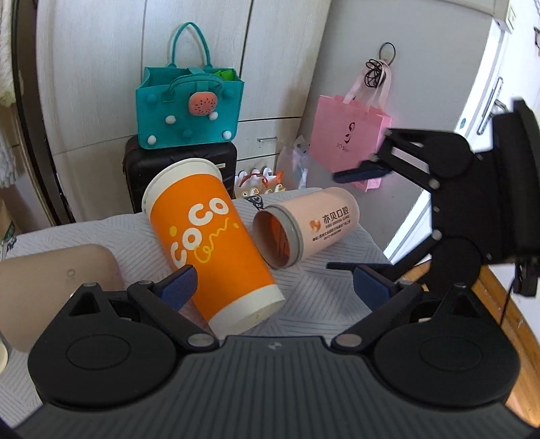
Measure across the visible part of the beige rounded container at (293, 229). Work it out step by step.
Physical span ≈ 5.5 cm
Opposite edges: (293, 198), (320, 250)
Span in the image = √((320 − 293)² + (250 − 198)²) = 59 px
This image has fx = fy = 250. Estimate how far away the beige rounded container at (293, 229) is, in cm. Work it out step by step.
Distance from the camera = focal length × physical span / span in the image = 250 × 5.5 / 59 = 23.3 cm
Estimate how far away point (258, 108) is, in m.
0.953
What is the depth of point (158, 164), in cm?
65.3
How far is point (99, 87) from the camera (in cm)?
56.3
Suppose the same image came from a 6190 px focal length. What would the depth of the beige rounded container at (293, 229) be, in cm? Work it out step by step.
Distance from the camera = focal length × physical span / span in the image = 6190 × 5.5 / 59 = 577.0 cm
